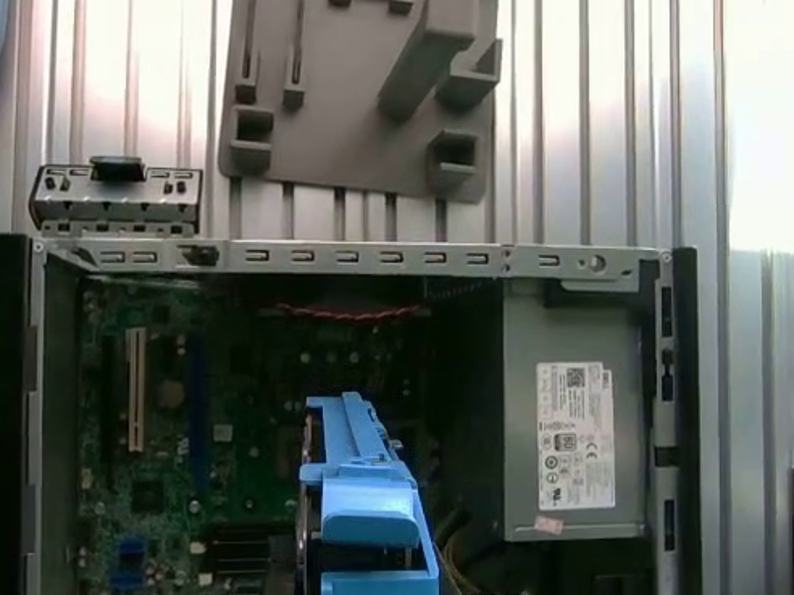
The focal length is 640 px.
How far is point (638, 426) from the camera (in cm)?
34.1
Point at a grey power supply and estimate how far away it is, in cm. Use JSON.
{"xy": [576, 423], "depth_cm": 33.8}
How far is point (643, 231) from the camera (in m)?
0.519
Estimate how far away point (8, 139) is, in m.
0.471
